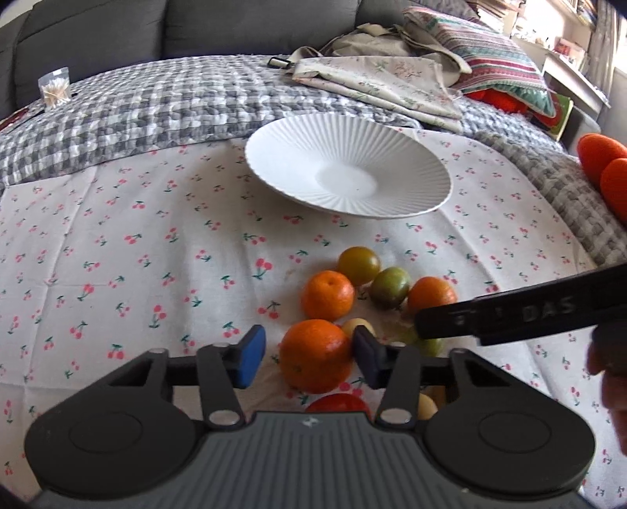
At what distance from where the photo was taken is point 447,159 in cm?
37.4

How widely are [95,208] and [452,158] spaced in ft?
1.56

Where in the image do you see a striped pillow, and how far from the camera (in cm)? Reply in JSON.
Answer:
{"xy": [489, 58], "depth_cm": 45.9}

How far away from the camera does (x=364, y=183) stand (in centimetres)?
30.8

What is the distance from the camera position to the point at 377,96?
0.41 m

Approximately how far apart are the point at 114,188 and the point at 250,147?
17.2 cm

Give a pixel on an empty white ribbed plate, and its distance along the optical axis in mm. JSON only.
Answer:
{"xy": [345, 172], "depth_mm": 319}

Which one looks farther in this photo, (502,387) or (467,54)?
(467,54)

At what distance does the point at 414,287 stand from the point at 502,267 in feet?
0.44

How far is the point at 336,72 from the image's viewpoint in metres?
0.46

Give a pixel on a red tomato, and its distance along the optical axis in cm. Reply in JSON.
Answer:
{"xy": [338, 403], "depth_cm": 13.4}

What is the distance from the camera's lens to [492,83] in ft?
1.61

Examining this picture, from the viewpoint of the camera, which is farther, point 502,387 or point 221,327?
point 221,327

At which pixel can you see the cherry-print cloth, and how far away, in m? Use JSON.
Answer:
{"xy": [117, 243], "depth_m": 0.226}

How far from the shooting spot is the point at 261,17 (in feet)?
1.93

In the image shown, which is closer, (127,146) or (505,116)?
(127,146)

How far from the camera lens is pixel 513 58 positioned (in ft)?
1.50

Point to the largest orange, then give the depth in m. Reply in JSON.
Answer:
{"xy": [315, 364], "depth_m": 0.137}

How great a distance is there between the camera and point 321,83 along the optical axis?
0.39 m

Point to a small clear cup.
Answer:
[54, 86]

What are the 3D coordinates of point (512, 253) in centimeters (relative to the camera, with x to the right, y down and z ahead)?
(22.3, -1.0, 26.3)

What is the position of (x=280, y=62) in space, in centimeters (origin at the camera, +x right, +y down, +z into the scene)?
(-6.2, -42.9, 51.4)

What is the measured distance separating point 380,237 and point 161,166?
266mm
